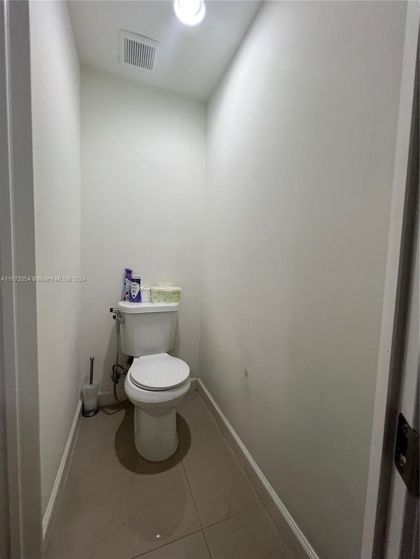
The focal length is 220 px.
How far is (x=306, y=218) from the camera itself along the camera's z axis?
815mm

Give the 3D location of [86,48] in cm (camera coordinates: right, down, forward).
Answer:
(-76, -142, 133)

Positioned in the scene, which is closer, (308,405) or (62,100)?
(308,405)

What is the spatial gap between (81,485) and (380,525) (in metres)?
1.31

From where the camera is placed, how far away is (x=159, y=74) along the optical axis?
4.88 feet

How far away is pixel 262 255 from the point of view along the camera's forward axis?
1.07 m

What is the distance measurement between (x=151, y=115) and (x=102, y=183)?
64 centimetres

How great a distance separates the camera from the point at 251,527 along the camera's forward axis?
0.92 m

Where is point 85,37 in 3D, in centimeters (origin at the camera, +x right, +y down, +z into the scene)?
(-72, -141, 125)

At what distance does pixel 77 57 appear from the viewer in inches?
53.5

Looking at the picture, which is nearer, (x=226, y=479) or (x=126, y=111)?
(x=226, y=479)

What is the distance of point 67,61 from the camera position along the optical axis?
1129 millimetres

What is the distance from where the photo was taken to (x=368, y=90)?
0.60m

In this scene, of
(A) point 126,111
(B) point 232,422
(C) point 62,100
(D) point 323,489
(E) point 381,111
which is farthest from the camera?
(A) point 126,111

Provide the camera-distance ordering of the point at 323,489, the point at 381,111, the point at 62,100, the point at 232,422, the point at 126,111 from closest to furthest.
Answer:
the point at 381,111 < the point at 323,489 < the point at 62,100 < the point at 232,422 < the point at 126,111

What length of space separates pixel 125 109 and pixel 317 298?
181 centimetres

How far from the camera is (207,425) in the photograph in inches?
58.7

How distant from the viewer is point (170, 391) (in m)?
1.15

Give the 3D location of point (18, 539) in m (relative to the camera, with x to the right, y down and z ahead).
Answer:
(-0.65, 0.88, 0.73)

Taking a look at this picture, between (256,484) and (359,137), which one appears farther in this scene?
(256,484)

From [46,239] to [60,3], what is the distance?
43.3 inches

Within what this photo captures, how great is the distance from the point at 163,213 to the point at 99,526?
176 cm

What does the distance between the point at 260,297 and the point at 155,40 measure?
5.20ft
